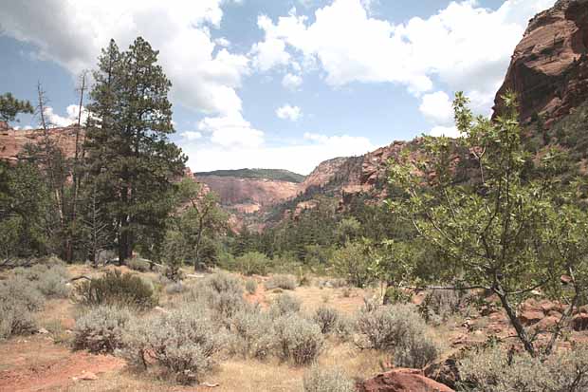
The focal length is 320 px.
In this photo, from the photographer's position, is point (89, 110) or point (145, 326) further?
point (89, 110)

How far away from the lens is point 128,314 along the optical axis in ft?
22.5

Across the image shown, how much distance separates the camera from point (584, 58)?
177 ft

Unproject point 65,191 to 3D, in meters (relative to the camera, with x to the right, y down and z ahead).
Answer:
(-18.67, -0.39, 26.09)

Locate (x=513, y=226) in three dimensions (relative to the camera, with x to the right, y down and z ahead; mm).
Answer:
(2903, 401, 4215)

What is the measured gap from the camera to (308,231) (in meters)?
65.9

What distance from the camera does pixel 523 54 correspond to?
7056 centimetres

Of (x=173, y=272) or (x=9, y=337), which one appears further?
(x=173, y=272)

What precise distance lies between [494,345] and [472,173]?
61.7 m

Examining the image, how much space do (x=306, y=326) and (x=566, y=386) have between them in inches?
169

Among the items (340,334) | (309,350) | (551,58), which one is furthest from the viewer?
(551,58)

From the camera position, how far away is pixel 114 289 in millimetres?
9055

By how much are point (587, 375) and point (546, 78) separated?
79.9 m

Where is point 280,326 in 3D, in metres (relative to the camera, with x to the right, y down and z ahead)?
(-0.29, 2.80, 6.82)

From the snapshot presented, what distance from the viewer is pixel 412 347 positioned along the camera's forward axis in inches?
234

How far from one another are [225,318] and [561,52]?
280 feet

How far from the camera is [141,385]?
4.70 metres

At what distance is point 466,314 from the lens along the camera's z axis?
32.1 feet

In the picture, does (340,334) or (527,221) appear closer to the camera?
(527,221)

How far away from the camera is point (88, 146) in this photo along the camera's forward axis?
62.2ft

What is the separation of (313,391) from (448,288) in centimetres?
225

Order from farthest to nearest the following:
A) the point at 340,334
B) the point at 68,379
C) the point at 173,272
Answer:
the point at 173,272, the point at 340,334, the point at 68,379

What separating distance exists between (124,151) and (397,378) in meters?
19.6
